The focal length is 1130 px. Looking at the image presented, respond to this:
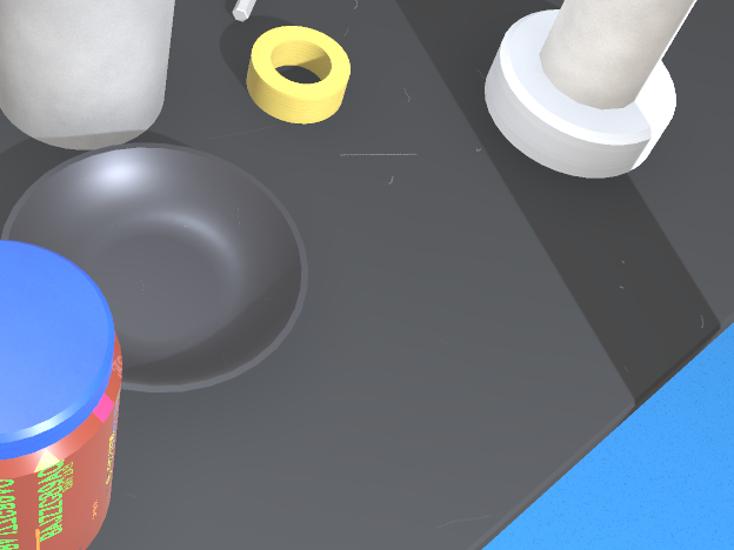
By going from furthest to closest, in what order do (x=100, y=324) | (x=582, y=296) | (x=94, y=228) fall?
(x=582, y=296) → (x=94, y=228) → (x=100, y=324)

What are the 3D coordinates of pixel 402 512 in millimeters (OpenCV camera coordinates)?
(15, 99, 471)

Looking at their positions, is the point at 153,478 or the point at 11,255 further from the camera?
the point at 153,478

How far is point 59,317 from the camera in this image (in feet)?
1.149

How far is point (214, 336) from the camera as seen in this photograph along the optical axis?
0.494 metres

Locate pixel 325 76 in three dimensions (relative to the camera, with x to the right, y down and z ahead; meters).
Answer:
(-0.022, -0.105, 0.599)

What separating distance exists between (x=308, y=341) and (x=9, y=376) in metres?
0.191

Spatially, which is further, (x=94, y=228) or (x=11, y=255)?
(x=94, y=228)

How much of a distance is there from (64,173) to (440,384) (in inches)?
7.61

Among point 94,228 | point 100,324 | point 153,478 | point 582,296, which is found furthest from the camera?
point 582,296

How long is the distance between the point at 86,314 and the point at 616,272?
30.8 cm

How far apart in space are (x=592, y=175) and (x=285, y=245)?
7.27 inches

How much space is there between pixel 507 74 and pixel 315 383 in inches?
8.04

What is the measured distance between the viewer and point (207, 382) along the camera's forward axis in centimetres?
45.7

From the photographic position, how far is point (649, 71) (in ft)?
1.894

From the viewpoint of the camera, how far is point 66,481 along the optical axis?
360 millimetres

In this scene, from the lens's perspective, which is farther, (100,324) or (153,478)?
(153,478)

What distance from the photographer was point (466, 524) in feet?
1.556

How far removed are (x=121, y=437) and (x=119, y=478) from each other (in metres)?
0.018

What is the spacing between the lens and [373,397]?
0.499m

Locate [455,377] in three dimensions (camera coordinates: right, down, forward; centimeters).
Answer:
(4.1, 4.7, 51.5)

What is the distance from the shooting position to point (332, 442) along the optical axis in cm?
48.2

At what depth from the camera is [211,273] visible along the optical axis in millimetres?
513
